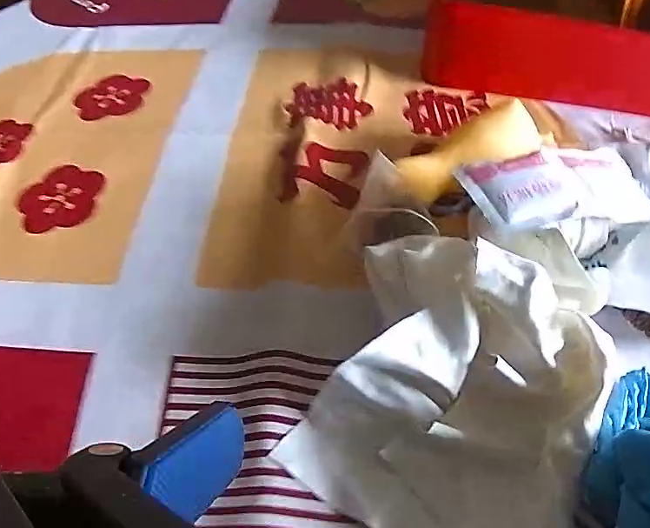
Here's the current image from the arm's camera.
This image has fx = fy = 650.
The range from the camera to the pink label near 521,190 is 26.0 centimeters.
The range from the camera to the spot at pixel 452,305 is 23.1 centimeters.
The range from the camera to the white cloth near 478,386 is 22.7 centimeters.
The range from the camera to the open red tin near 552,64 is 38.9 centimeters.
